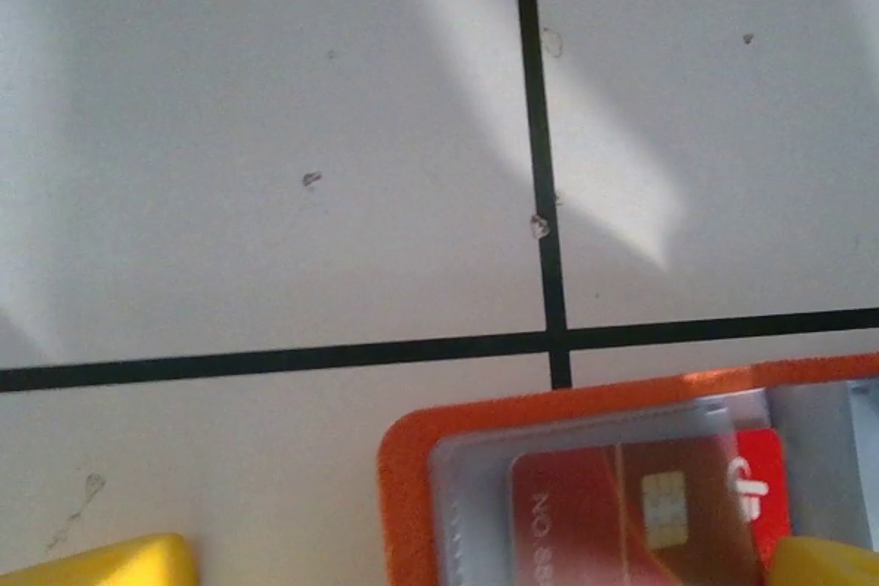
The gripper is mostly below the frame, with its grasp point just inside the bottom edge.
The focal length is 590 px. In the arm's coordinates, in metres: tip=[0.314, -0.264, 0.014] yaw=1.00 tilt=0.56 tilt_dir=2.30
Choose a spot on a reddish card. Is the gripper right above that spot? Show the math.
Reddish card: at (637, 585)
Spot straight below the gripper: (478, 565)
Gap right in the image ≈ 0.022 m
Gap up in the image ≈ 0.000 m
Image right, in the arm's axes = (cos(yaw), sin(yaw)) = (cos(1.00), sin(1.00)) = (0.540, 0.841)
Image up, in the arm's axes = (-sin(yaw), cos(yaw)) = (-0.841, 0.540)
Move = gap right × image right + gap up × image up = 0.022 × (0.540, 0.841) + 0.000 × (-0.841, 0.540) = (0.012, 0.019) m
New position = tip + move = (0.314, -0.264) + (0.012, 0.019) = (0.326, -0.245) m
Length of the move = √(0.012² + 0.019²) = 0.022 m
Lined up (within 0.02 m)? 0.022 ≥ 0.02, so no
